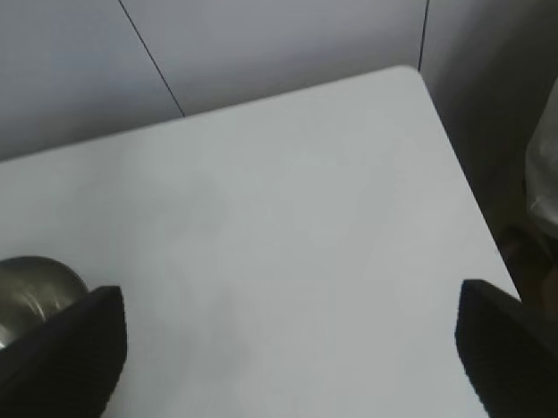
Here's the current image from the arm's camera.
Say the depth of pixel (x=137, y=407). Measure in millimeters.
That's 461 mm.
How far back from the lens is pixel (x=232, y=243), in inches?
Looks like 20.5 in.
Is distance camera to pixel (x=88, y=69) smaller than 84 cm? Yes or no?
Yes.
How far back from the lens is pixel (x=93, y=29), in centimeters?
Roughly 54.2 cm.
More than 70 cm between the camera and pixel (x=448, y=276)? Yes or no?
No.
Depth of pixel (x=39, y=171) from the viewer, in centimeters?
I'd say 61.9 cm.
